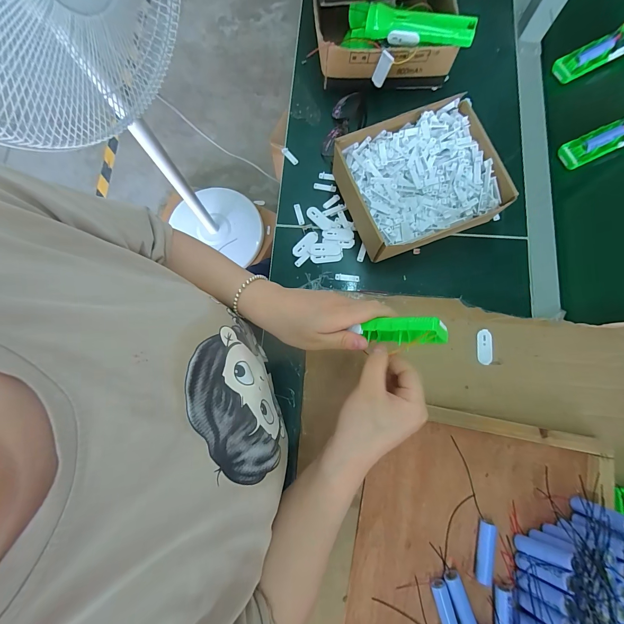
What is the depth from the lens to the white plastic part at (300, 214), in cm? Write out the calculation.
Opposite edges: (296, 203), (302, 225)
Real size parallel to the image plane: about 3.7 cm
Apparent size = sqrt((302 - 296)^2 + (225 - 203)^2) = 23 px
Focal length: about 300 px
Depth = focal length * real size / apparent size = 300 * 3.7 / 23 = 48.3 cm
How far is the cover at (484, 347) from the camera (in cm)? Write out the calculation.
Opposite edges: (484, 328), (485, 365)
Real size parallel to the image plane: about 5.3 cm
Apparent size = sqrt((485 - 484)^2 + (365 - 328)^2) = 37 px
Depth = focal length * real size / apparent size = 300 * 5.3 / 37 = 43.0 cm
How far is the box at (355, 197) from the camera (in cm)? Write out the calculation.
Opposite edges: (345, 204), (494, 148)
Real size parallel to the image plane: about 24.4 cm
Apparent size = sqrt((494 - 345)^2 + (204 - 148)^2) = 159 px
Depth = focal length * real size / apparent size = 300 * 24.4 / 159 = 46.0 cm
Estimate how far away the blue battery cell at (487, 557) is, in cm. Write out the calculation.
Opposite edges: (488, 522), (482, 585)
Real size parallel to the image plane: about 7.9 cm
Apparent size = sqrt((488 - 482)^2 + (585 - 522)^2) = 63 px
Depth = focal length * real size / apparent size = 300 * 7.9 / 63 = 37.6 cm
